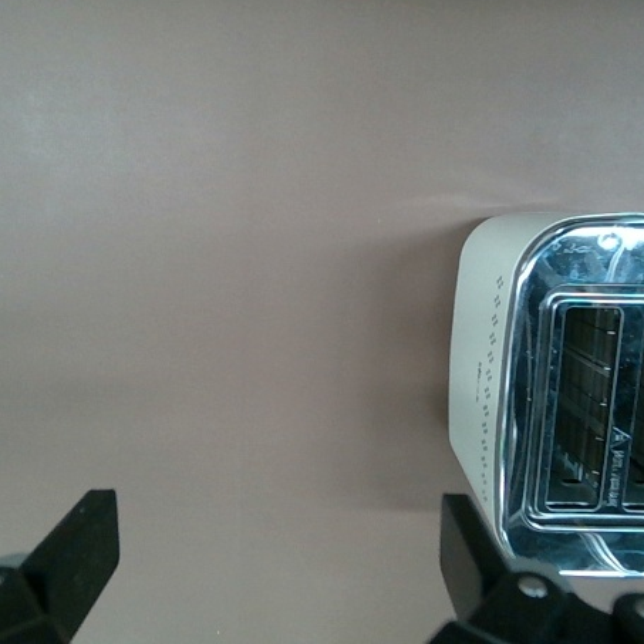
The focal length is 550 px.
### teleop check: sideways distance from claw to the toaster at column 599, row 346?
About 19.6 cm right.

